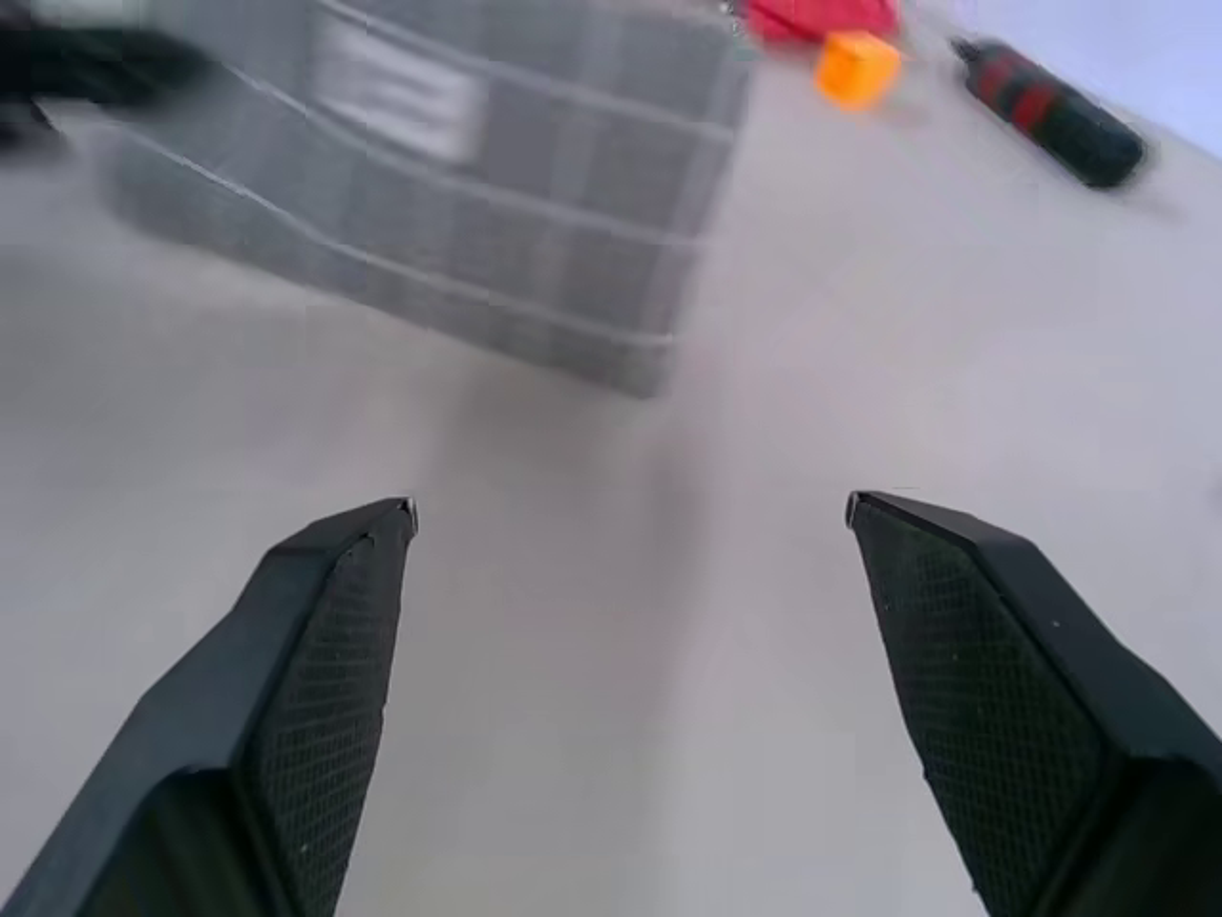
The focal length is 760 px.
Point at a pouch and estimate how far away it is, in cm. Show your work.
Position in the image: (440, 174)
Opposite edges: (217, 66), (707, 212)
Apparent span = √((707 - 217)² + (212 - 66)²) = 511 px
True span ≈ 16.5 cm
Depth = focal length · true span / apparent span = 760 · 16.5 / 511 = 24.5 cm
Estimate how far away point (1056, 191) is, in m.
0.450
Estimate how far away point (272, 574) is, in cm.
7.2
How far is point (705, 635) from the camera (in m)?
0.213
